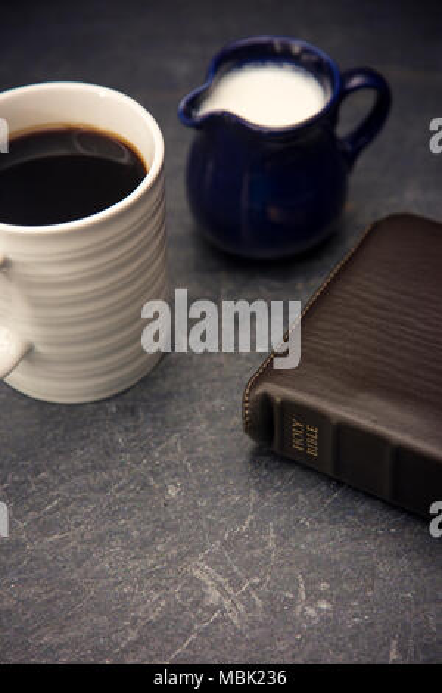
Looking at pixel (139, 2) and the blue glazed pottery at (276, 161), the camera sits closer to the blue glazed pottery at (276, 161).
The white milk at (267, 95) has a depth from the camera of 67 centimetres.
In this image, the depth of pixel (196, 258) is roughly 70 centimetres.
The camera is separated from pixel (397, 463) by 58 centimetres.
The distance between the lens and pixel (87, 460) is 63 centimetres.
